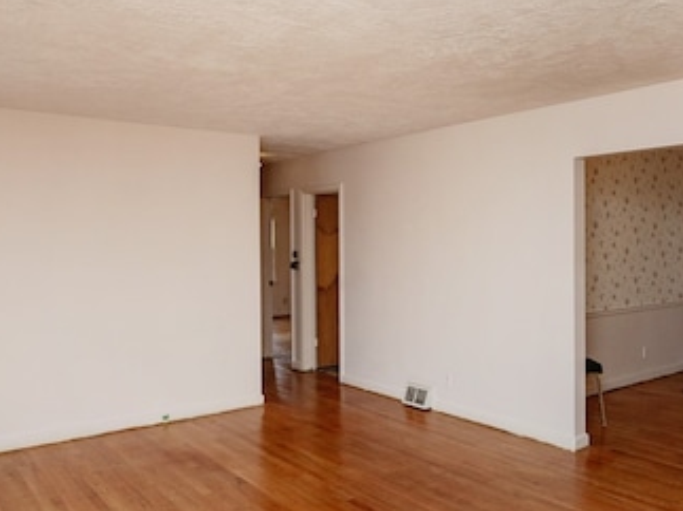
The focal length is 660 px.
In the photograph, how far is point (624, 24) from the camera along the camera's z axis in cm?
281

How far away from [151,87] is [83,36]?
0.98m

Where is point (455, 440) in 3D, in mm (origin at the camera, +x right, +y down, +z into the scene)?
(860, 1375, 4826)

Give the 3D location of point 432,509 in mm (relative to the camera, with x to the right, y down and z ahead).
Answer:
(510, 1402, 3586)

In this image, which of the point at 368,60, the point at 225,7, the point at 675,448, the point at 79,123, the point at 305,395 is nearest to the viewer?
the point at 225,7

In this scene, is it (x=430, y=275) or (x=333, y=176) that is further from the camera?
(x=333, y=176)

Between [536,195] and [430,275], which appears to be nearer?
[536,195]

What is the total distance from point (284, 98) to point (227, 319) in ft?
7.49

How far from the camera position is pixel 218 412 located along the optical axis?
5.94 metres

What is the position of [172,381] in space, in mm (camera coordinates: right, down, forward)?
(-1357, 1050, 5781)

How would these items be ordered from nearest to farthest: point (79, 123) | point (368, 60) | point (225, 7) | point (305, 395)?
1. point (225, 7)
2. point (368, 60)
3. point (79, 123)
4. point (305, 395)

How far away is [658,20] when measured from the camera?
9.00 feet

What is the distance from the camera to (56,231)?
5324 millimetres

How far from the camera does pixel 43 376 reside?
5.27 m

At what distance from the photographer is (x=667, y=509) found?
11.0 ft

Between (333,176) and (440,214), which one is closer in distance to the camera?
(440,214)

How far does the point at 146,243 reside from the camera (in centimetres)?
566

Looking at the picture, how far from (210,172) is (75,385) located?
1.99 metres

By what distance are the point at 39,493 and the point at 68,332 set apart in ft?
4.71

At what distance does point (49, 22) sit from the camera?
315cm

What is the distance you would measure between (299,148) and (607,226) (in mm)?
3171

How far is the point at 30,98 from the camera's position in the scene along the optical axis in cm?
475

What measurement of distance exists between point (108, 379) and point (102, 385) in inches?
2.5
